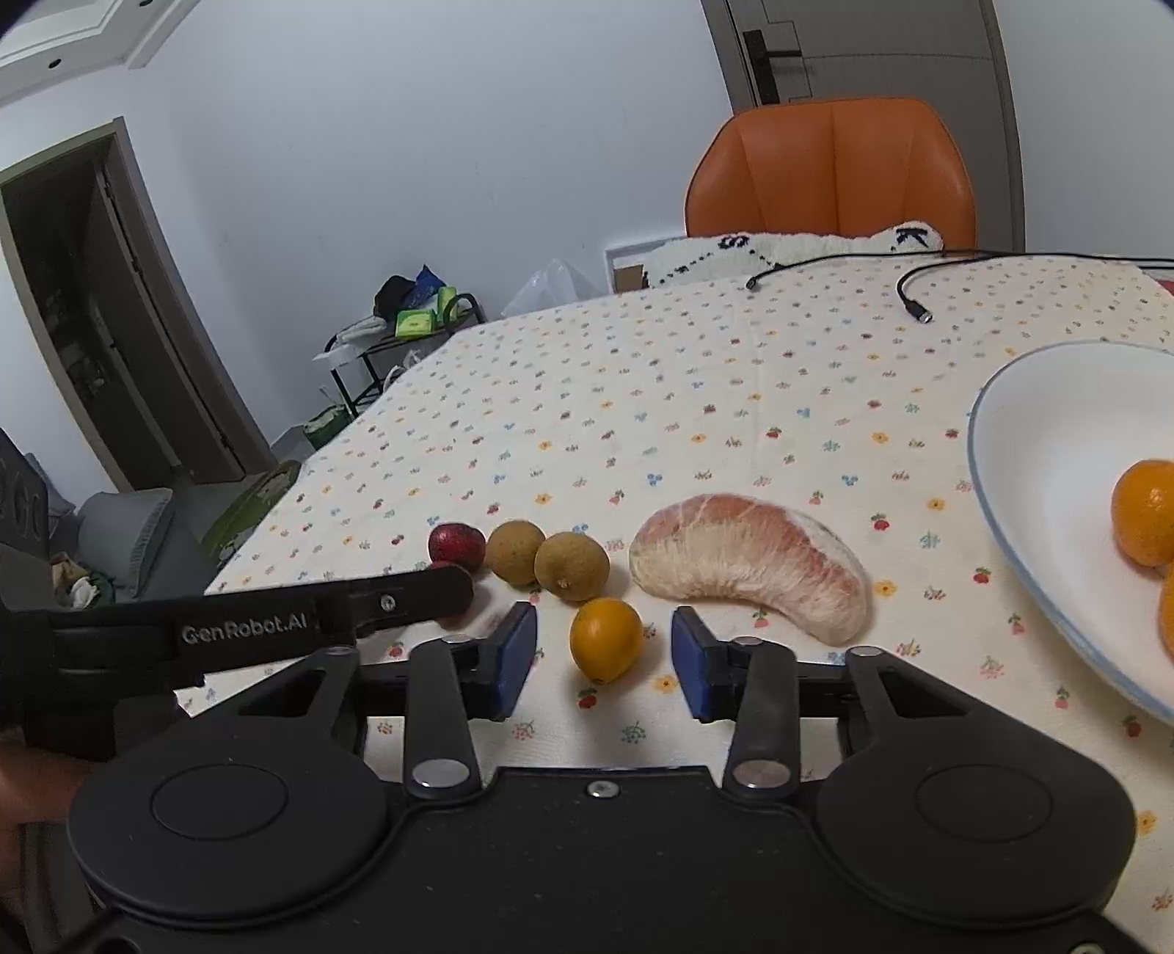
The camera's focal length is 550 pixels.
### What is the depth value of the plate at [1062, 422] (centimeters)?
About 16.7cm from the camera.

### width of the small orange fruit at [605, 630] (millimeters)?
That'd be about 22mm.

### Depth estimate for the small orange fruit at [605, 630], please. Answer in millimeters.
I'd say 158mm.

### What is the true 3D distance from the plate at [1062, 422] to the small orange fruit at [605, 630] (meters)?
It's about 0.202m.

